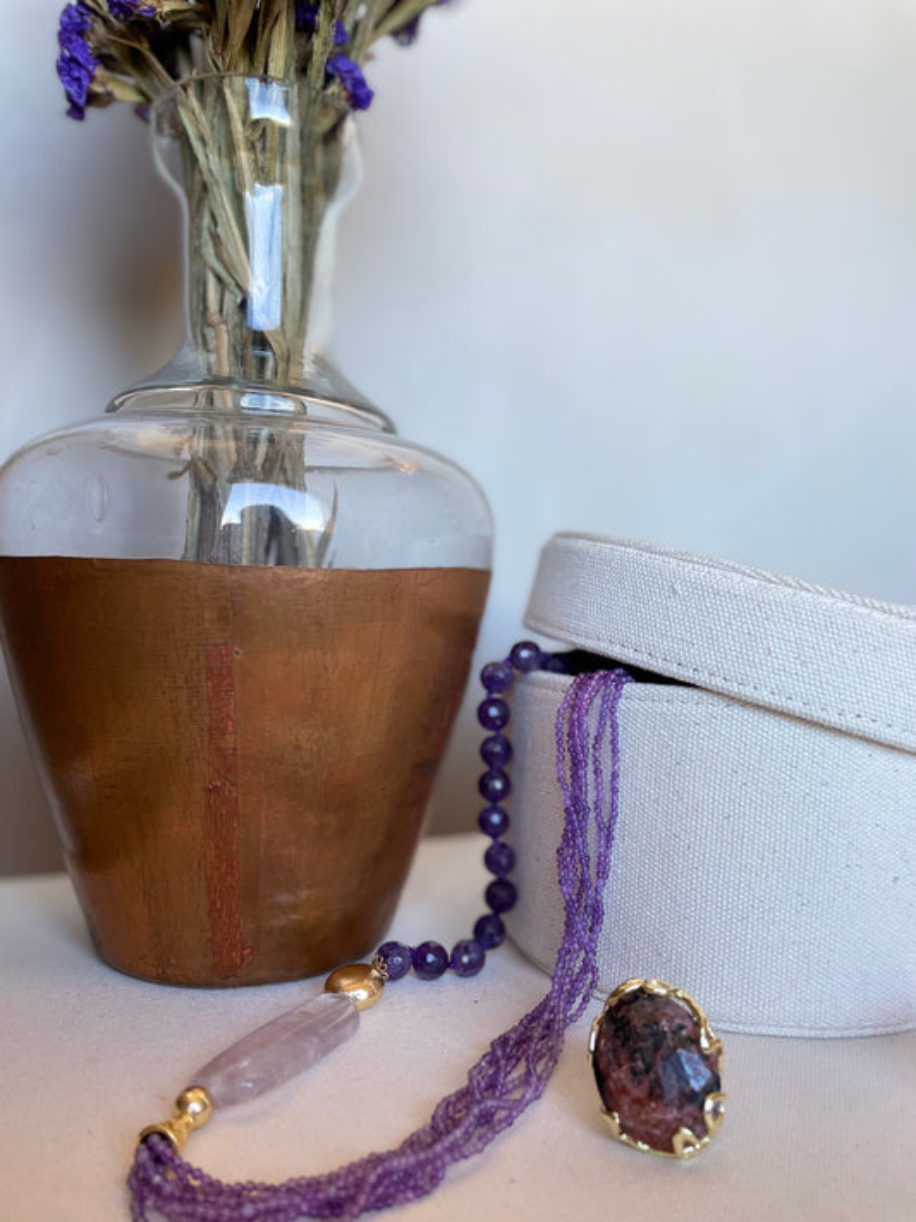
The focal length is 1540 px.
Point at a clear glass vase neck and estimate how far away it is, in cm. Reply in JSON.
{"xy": [256, 248], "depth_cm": 35.8}
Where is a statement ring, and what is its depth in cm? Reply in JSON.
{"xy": [657, 1069], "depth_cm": 27.7}
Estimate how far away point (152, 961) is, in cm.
34.5
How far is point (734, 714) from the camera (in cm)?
32.0
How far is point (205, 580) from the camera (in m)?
0.32
